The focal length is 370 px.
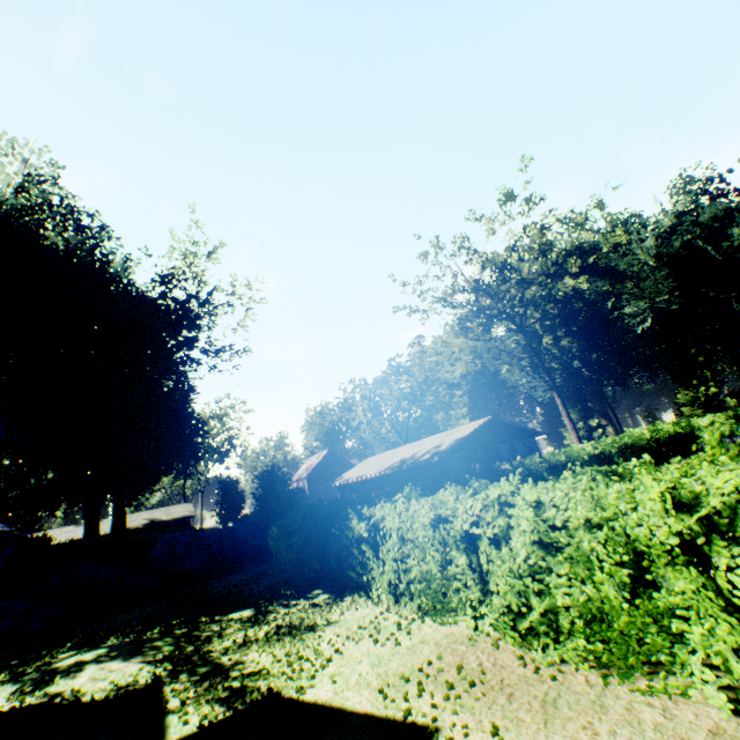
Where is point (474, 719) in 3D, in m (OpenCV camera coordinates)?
(1.24, 4.16, 4.40)

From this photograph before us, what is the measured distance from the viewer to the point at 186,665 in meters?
7.88

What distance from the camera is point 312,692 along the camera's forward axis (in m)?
5.82

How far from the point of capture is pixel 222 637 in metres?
9.07

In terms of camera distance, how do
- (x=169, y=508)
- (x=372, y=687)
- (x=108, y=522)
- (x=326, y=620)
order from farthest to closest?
(x=169, y=508) → (x=108, y=522) → (x=326, y=620) → (x=372, y=687)

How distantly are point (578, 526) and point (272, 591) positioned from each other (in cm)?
1108

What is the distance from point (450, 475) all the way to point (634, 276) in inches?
1868

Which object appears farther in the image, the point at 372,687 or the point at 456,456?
the point at 456,456

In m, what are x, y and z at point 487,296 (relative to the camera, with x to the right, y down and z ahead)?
(11.16, -6.98, 35.19)

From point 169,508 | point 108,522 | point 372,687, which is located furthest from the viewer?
point 169,508

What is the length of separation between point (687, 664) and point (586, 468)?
2.99m

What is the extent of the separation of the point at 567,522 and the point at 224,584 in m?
16.0

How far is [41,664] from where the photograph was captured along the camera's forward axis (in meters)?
10.3

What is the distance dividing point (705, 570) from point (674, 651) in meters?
1.03

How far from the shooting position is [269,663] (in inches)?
285

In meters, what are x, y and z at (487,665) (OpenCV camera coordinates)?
(1.74, 4.38, 5.48)

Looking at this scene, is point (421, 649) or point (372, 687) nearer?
point (372, 687)

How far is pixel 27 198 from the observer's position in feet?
86.1

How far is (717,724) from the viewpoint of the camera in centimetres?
359

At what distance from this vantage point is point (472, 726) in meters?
4.29

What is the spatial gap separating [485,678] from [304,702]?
2717mm

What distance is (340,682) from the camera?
591 cm

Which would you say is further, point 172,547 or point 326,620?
point 172,547
